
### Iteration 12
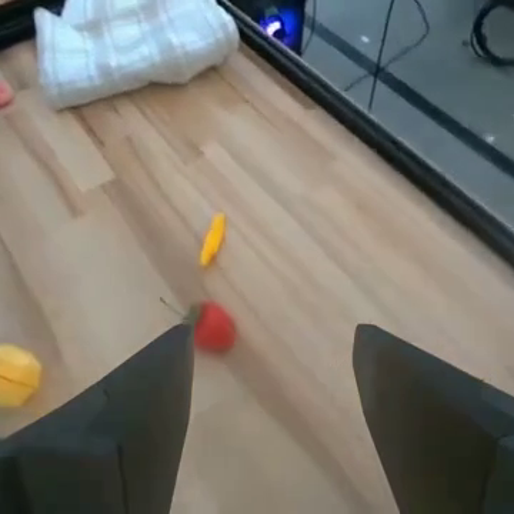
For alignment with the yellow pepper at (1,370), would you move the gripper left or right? left
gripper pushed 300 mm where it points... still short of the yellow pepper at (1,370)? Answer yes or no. No.

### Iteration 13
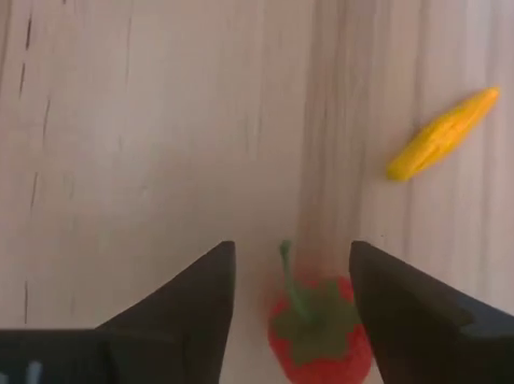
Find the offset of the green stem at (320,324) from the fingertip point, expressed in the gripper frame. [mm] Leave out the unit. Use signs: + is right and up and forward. 10, -33, 5

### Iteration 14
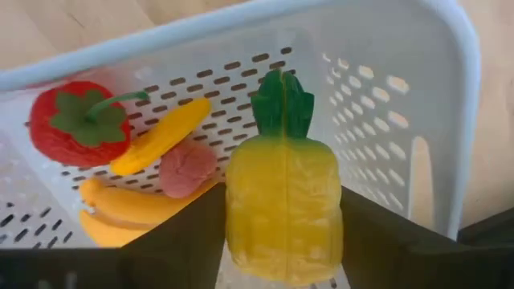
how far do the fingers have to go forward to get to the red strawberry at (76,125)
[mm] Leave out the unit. 10
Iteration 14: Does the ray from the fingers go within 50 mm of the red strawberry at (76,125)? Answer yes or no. No.
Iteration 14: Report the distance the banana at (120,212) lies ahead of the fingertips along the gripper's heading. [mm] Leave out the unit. 25
